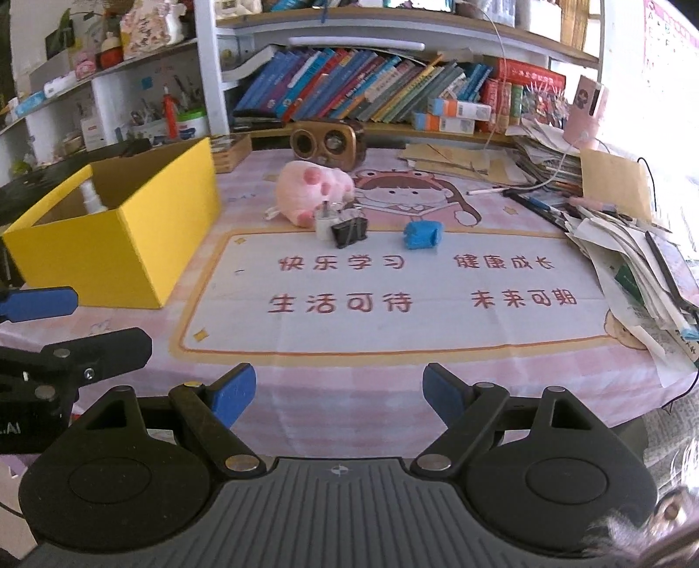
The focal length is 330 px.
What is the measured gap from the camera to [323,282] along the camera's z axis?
1.094 ft

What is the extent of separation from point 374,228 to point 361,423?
9.86 inches

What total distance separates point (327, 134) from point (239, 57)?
21.02 inches

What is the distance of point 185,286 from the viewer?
333 mm

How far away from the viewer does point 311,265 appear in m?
0.355

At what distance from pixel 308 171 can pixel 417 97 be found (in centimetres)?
49.5

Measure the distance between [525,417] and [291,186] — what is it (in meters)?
0.365

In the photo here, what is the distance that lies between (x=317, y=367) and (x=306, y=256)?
15.1cm

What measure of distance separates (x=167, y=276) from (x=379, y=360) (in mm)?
234

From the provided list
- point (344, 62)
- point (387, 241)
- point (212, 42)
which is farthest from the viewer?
point (344, 62)

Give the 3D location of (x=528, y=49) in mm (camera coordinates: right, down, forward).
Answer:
(489, -618, 552)

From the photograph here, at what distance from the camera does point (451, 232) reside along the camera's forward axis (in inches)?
15.89

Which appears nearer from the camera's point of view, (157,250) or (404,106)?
(157,250)

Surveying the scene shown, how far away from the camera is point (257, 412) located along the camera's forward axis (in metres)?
0.264

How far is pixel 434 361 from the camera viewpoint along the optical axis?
0.839ft

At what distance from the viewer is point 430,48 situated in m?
0.643

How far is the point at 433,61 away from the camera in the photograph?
23.83 inches

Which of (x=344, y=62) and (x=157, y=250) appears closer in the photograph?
(x=157, y=250)

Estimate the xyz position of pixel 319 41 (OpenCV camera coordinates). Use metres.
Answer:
(-0.041, -0.556, 0.573)

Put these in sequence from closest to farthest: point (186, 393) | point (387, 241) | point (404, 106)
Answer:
point (186, 393), point (387, 241), point (404, 106)

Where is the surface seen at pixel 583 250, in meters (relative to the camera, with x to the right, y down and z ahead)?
(0.336, -0.055, 0.352)

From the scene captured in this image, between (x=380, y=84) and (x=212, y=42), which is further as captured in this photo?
(x=380, y=84)

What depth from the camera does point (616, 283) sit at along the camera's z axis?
0.303 meters
